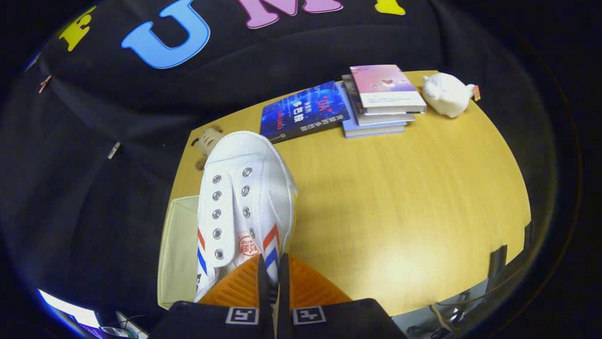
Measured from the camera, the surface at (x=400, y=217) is 35.1 cm away.
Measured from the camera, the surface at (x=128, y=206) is 65.4 cm away.
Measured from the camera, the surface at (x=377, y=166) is 43.7 cm away.
